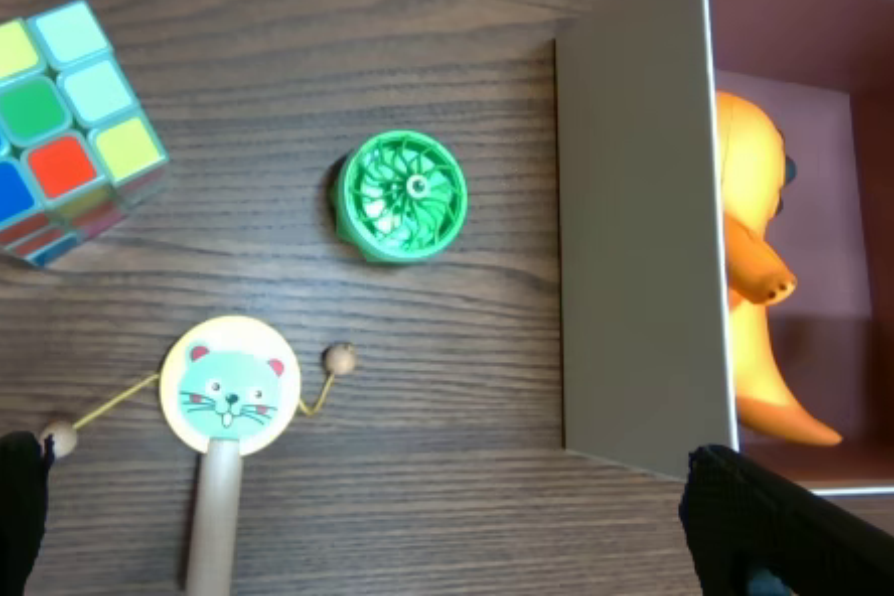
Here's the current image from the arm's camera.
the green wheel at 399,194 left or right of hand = right
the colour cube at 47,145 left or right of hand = left
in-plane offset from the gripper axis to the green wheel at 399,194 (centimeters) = 1.2 to the right, 2.5 down
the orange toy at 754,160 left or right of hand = right
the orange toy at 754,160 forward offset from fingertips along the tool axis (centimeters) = 17.2
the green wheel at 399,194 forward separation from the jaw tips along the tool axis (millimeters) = 163
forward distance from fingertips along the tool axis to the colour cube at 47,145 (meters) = 0.108
